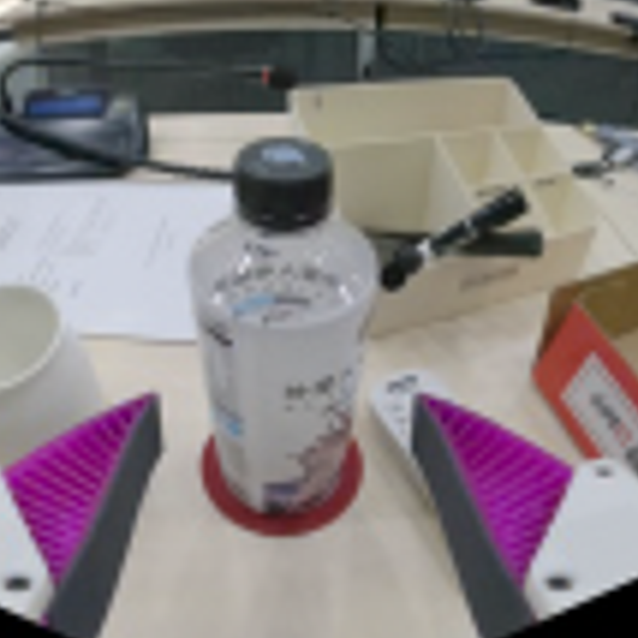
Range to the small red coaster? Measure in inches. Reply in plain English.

The depth is 10 inches.

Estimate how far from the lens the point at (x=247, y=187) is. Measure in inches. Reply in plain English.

The camera is 6 inches from the point at (x=247, y=187).

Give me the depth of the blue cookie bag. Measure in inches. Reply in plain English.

I don't see any blue cookie bag in this image.

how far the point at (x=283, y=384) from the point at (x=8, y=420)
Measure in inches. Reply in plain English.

They're about 6 inches apart.

